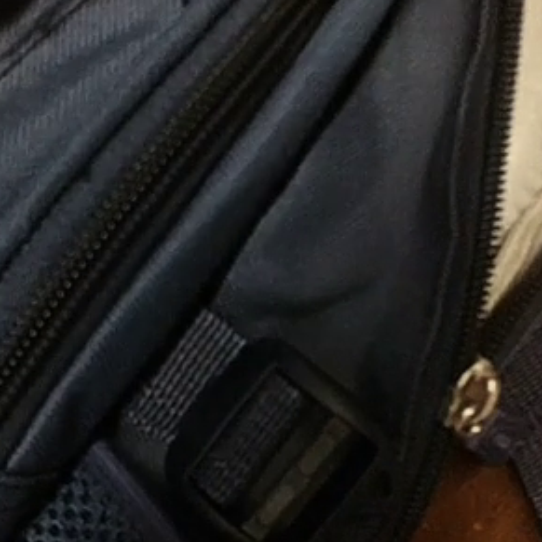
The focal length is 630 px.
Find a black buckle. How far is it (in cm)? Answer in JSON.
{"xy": [271, 449], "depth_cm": 10.3}
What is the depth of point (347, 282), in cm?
10.8
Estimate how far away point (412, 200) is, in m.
0.107
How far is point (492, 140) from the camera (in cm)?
10.4
